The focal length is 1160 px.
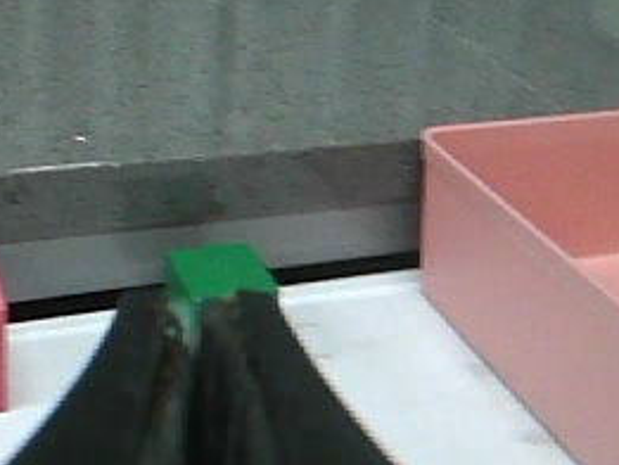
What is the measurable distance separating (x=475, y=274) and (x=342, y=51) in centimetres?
22.8

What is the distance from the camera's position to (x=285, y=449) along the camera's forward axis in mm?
89

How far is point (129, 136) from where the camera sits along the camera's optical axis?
2.117ft

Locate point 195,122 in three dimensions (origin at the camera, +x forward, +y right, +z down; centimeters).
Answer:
(67.1, -6.6, -6.4)

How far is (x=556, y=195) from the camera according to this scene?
73.1 centimetres

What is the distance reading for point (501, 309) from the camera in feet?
2.058

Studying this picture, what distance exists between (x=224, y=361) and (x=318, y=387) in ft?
0.040

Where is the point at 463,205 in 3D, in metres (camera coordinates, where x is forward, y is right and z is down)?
(0.640, 0.083, -0.015)

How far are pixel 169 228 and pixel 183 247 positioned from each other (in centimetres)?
1.7

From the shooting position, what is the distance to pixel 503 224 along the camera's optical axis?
607mm

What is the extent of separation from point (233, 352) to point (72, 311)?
0.570 metres

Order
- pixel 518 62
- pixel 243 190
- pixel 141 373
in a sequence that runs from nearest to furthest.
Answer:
pixel 141 373 → pixel 243 190 → pixel 518 62

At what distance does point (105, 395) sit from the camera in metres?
0.097

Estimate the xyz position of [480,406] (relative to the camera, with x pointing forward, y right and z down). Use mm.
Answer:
(622, 87, 88)

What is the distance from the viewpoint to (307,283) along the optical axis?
2.333ft

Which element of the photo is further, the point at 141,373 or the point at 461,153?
the point at 461,153

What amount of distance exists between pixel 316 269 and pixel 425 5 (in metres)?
0.295

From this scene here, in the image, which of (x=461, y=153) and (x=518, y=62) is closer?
(x=461, y=153)

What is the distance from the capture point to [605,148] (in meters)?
0.729

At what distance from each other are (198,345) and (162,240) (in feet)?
1.750

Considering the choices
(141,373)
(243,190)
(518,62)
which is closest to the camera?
(141,373)

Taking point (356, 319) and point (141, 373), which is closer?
point (141, 373)

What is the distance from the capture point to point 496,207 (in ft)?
2.000
